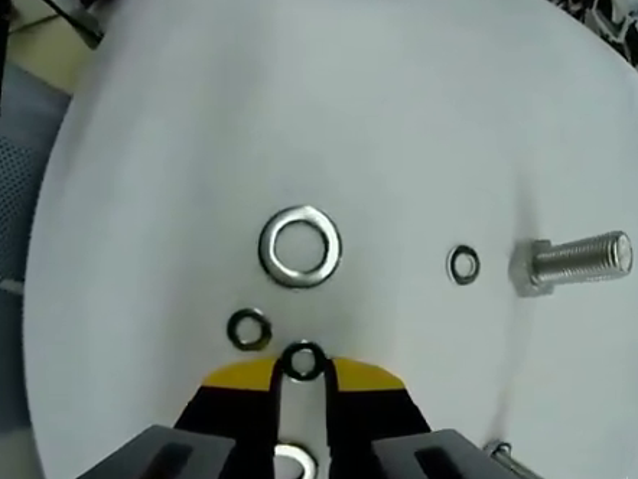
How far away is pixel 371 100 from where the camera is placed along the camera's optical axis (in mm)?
148

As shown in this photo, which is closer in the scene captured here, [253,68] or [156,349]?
[156,349]

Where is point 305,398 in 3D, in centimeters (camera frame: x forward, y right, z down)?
(12.3, -0.5, 7.1)

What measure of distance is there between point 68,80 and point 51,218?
0.105 metres

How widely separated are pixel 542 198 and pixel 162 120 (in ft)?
0.732

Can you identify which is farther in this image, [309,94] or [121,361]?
[309,94]

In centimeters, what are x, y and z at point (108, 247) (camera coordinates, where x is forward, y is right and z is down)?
(12.6, -10.3, 0.5)

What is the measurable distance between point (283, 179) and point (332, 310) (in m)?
0.063

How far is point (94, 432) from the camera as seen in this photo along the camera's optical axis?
108 mm

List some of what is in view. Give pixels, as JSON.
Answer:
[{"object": "small dark ring washer", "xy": [305, 344]}]

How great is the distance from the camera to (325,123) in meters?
0.144

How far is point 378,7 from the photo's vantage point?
0.162m

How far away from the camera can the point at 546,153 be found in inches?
6.14

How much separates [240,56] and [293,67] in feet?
0.105

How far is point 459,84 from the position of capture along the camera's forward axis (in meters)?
0.156

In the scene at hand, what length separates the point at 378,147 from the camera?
144 mm

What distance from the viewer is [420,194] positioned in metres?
0.142
